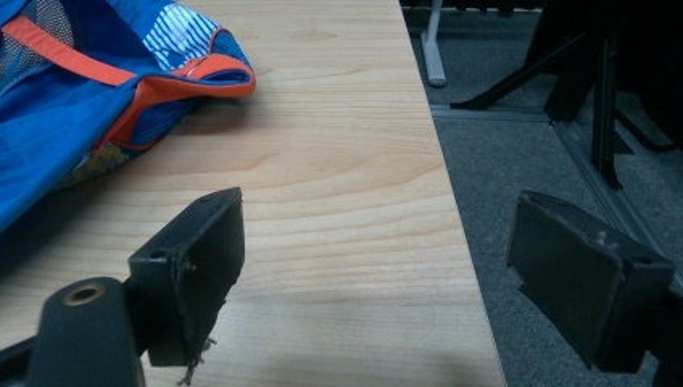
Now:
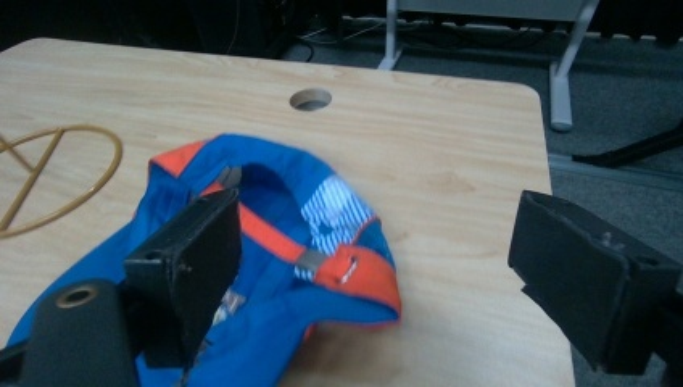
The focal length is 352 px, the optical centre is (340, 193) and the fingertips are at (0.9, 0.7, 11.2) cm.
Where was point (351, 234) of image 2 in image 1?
[203, 53]
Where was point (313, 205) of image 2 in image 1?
[156, 32]
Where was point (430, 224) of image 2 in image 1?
[296, 61]
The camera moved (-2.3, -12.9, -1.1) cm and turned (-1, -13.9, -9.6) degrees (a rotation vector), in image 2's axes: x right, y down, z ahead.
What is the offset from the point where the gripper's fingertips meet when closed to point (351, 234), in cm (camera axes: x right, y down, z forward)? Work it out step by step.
Match in image 1: (203, 53)
Lens distortion: small
Corrected for the turn = (203, 53) rotated by (1, 13.9, 9.6) degrees = (317, 40)
Parallax in y = 40 - 234 = -194 px
Pixels from centre = 40 - 193 = -153 px
Depth = (focal length * move down - pixels from centre * move ahead) / parallax = (352 * (-12.9) - (-153) * (-1.1)) / (-194) = (-4540.8 - 168.3) / (-194) = -4709.1 / (-194) = 24.3 cm
Right of the camera = (x - centre x) * depth / focal length = (351 - 340) * 24.3 / 352 = 0.8 cm
Down from the camera = (y - centre y) * depth / focal length = (234 - 193) * 24.3 / 352 = 2.8 cm
Offset = (right, down, depth) - fingertips = (0.8, 2.8, 24.3) - (0.9, 0.7, 11.2) = (-0.1, 2.1, 13.1) cm
If I closed now, would that point be between the fingertips? no
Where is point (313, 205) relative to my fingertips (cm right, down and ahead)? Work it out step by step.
Match in image 1: (156, 32)
Lens distortion: small
Corrected for the turn = (156, 32) rotated by (1, 13.9, 9.6) degrees = (280, 18)
Parallax in y = 18 - 205 = -187 px
Pixels from centre = 18 - 193 = -175 px
Depth = (focal length * move down - pixels from centre * move ahead) / parallax = (352 * (-12.9) - (-175) * (-1.1)) / (-187) = (-4540.8 - 192.5) / (-187) = -4733.3 / (-187) = 25.3 cm
Right of the camera = (x - centre x) * depth / focal length = (313 - 340) * 25.3 / 352 = -1.9 cm
Down from the camera = (y - centre y) * depth / focal length = (205 - 193) * 25.3 / 352 = 0.9 cm
Offset = (right, down, depth) - fingertips = (-1.9, 0.9, 25.3) - (0.9, 0.7, 11.2) = (-2.8, 0.2, 14.1) cm
If I closed now, would that point be between the fingertips? no
